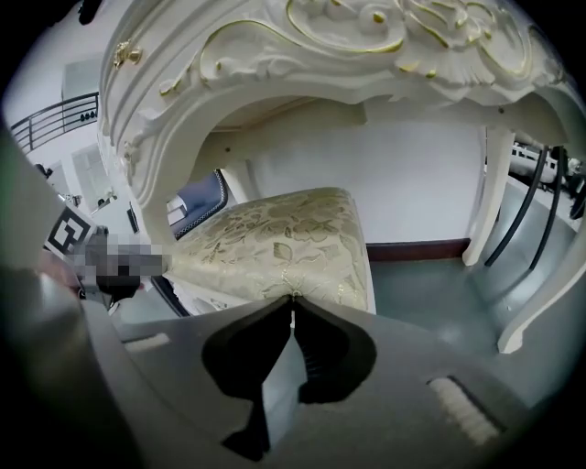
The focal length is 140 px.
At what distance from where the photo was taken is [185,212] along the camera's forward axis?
0.463 metres

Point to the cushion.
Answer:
(275,243)

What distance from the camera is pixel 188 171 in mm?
137

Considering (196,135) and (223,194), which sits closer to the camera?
(196,135)

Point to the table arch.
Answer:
(302, 55)

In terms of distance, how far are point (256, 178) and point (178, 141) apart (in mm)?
483

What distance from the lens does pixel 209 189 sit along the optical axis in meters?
0.507

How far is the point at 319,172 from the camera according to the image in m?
0.457

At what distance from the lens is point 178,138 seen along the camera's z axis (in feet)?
0.304

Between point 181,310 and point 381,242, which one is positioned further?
point 381,242

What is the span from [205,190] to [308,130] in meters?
0.465

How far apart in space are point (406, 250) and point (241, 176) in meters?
0.734

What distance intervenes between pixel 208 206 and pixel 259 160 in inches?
10.47

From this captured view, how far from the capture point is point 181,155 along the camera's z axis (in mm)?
104

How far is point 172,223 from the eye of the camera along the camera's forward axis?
426 mm

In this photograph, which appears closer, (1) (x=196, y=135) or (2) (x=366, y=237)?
(1) (x=196, y=135)

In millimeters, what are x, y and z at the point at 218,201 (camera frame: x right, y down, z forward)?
(-291, -113, 489)

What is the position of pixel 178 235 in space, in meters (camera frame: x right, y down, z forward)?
(-0.325, 0.013, 0.323)

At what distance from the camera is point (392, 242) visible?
20.03 inches
